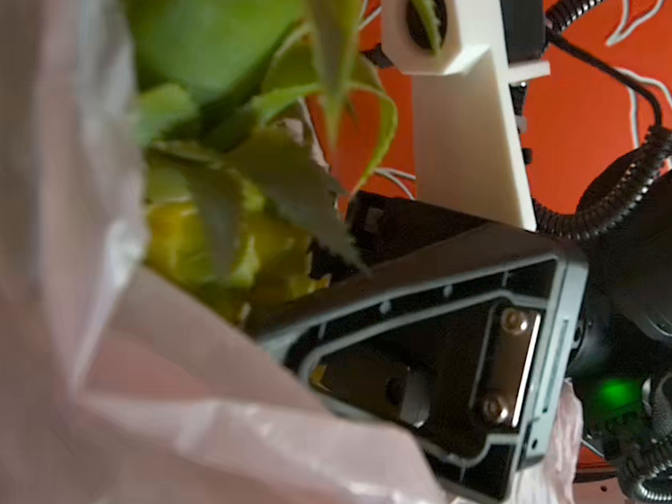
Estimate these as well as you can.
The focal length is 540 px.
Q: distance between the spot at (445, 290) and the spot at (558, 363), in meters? 0.044 m
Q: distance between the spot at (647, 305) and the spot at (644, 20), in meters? 0.478 m
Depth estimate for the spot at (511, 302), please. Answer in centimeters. 13.7 cm
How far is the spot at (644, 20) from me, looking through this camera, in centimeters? 54.8 cm
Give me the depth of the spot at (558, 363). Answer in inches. 5.7 in
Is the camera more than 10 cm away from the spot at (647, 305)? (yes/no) yes
